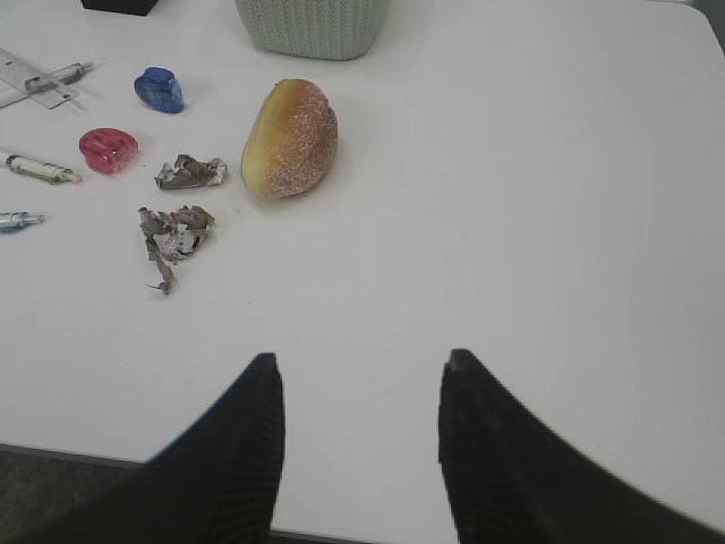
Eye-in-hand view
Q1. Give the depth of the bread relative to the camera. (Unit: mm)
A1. 403 millimetres

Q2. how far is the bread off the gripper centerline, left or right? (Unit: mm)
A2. left 44 millimetres

